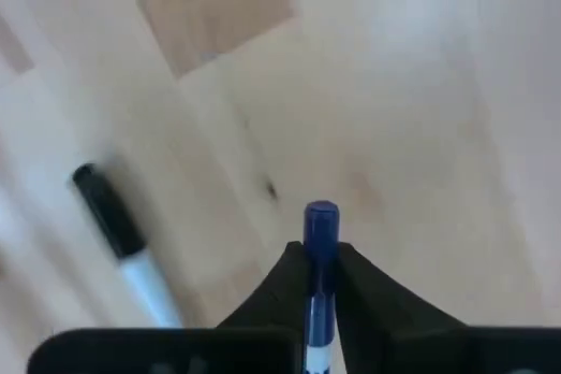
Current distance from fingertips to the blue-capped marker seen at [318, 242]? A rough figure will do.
about 1 cm
